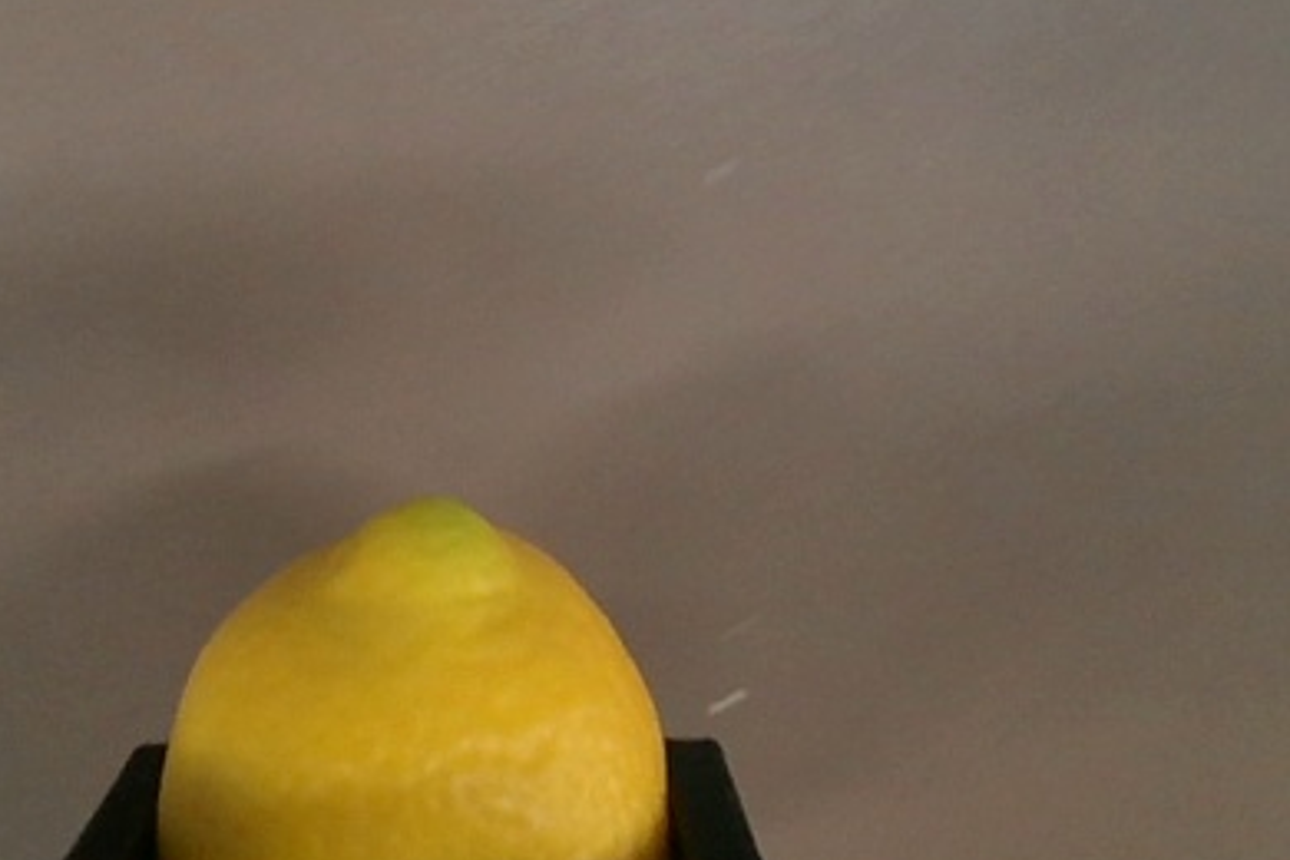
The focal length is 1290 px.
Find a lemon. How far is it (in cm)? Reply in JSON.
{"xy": [411, 805], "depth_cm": 12.3}
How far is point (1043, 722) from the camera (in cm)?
23.7
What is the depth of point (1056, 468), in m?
0.227
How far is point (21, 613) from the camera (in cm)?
22.2
